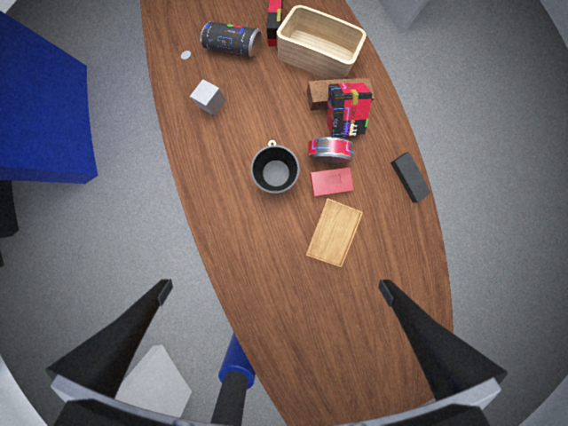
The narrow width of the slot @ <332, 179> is 17 millimetres.
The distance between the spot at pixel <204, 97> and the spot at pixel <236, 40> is 145 millimetres.
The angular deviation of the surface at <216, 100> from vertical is 0°.
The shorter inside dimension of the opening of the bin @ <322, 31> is 93 millimetres.
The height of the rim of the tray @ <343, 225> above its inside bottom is 8 millimetres.
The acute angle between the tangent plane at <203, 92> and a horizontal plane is 0°.
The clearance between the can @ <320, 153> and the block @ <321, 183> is 9 millimetres.
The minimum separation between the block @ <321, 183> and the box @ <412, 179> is 99 millimetres.
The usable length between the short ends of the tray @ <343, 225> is 116 millimetres.
